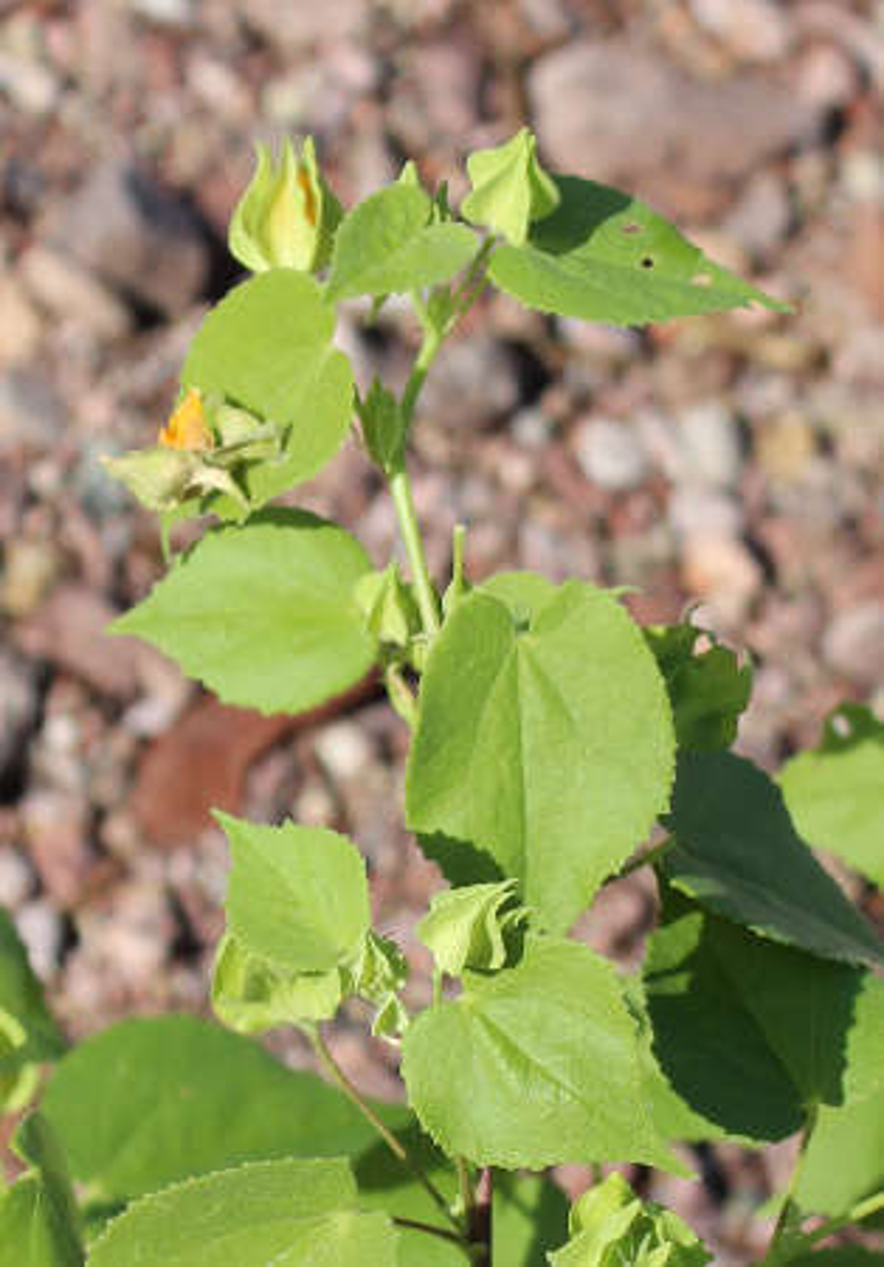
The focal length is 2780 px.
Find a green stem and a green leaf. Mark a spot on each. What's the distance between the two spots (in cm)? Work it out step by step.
Green stem: pixel (378, 1124), depth ≈ 38.5 cm
Green leaf: pixel (190, 1107), depth ≈ 44.3 cm
Difference across the image ≈ 3.2 cm
Depth difference = 44.3 - 38.5 = 5.8 cm
Straight-line distance = sqrt(difference across the image^2 + depth difference^2) = sqrt(3.2^2 + 5.8^2) = 6.6 cm
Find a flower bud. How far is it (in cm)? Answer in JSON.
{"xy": [285, 215], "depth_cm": 38.1}
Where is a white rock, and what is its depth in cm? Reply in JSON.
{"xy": [74, 294], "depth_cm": 76.6}
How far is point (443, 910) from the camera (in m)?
0.359
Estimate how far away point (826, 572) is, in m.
0.729
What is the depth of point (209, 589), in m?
0.394
